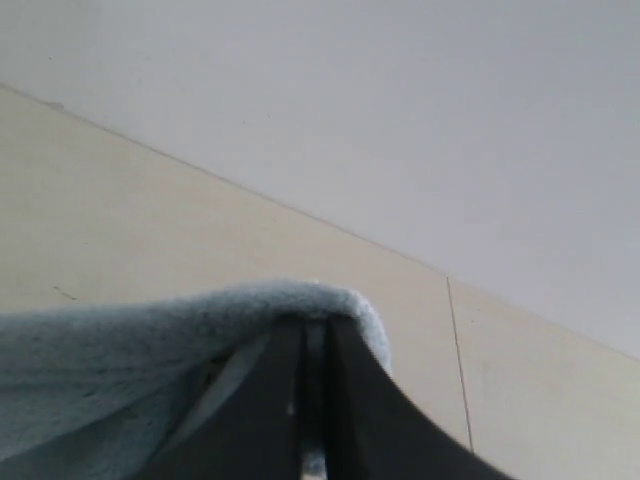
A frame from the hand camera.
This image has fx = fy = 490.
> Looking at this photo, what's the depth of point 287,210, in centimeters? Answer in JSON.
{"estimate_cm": 69.8}
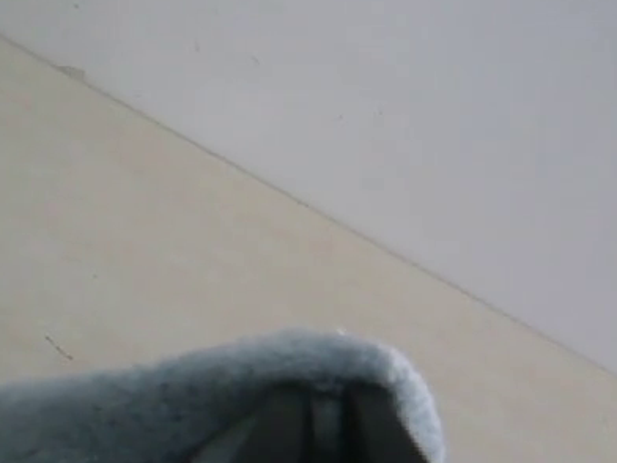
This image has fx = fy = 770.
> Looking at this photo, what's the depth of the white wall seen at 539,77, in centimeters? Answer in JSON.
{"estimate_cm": 55.8}
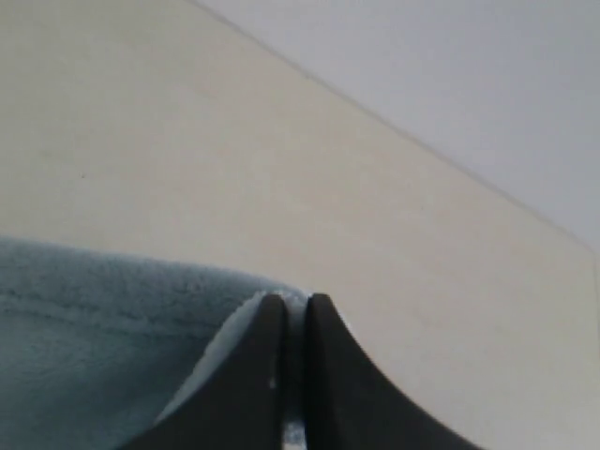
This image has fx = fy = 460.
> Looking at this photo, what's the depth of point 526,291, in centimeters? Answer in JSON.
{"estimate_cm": 43.9}
